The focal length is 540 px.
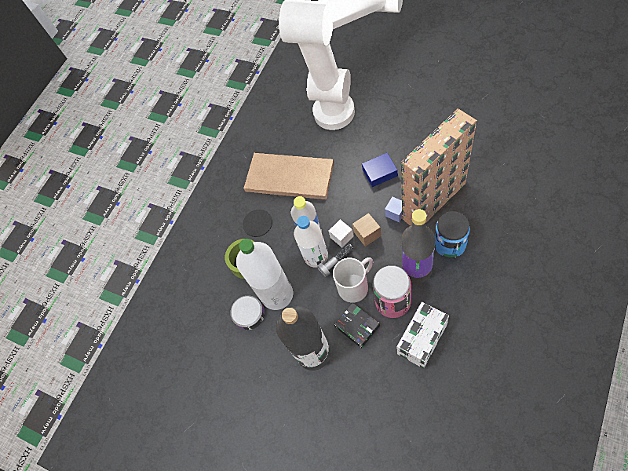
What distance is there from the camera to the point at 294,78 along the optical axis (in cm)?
176.1

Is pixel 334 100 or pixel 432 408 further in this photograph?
pixel 334 100

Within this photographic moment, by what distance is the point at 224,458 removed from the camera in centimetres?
127.7

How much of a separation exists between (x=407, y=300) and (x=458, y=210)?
328 mm

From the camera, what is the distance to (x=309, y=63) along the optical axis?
1390 millimetres

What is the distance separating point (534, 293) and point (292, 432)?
0.677 metres

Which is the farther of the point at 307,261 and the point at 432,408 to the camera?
the point at 307,261

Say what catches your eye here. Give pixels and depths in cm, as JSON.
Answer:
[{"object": "can", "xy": [247, 312], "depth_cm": 139.1}, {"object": "bottle", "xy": [264, 274], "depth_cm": 121.5}, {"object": "box", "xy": [437, 166], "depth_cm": 125.5}]

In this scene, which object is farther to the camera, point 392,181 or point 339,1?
point 392,181

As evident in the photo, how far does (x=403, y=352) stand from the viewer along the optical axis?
1263mm

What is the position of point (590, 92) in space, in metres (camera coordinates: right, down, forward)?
(0.798, -0.413, 1.564)

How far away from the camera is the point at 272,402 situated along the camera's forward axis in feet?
4.321

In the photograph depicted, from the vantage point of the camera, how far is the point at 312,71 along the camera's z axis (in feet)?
4.679

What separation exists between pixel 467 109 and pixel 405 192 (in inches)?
17.48

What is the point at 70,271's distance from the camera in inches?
100.54

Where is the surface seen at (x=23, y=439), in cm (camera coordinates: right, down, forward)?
(-119.8, 83.9, 223.2)

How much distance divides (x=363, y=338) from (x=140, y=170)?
1.839 metres

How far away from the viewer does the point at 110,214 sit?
8.730 ft
